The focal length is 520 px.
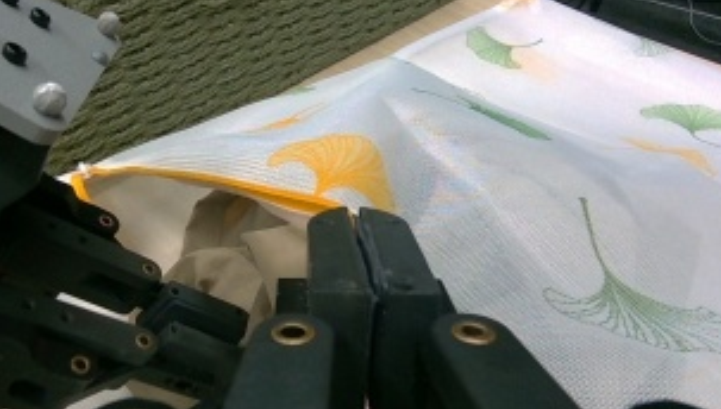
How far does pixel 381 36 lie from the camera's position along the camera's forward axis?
0.420 metres

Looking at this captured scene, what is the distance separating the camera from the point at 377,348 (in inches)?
4.00

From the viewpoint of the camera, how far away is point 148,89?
0.291 m

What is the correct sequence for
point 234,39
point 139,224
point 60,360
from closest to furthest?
point 60,360
point 139,224
point 234,39

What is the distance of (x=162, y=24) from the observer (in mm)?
277

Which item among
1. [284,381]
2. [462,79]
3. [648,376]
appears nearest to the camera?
[284,381]

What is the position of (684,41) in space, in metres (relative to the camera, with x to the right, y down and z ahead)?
(0.862, -0.437, 1.486)

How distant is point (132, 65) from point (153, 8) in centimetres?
3.3

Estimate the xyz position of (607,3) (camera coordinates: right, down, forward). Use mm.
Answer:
(732, -599, 1632)

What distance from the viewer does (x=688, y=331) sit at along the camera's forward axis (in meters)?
0.234

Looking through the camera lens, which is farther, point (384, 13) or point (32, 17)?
point (384, 13)

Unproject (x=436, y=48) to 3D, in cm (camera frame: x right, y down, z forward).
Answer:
(5.7, -11.9, 40.6)

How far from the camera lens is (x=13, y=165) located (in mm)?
77

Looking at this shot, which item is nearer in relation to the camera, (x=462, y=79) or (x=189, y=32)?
(x=189, y=32)

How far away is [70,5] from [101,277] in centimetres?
15.0

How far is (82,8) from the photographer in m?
0.240

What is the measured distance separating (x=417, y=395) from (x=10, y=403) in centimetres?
8.4

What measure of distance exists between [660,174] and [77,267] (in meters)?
0.305

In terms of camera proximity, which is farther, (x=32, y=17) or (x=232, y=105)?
(x=232, y=105)

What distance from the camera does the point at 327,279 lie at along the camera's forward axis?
0.338 ft

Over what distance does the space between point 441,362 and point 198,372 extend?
9.9cm

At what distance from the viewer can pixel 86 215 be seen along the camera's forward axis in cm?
16.3

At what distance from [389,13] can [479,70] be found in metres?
0.086
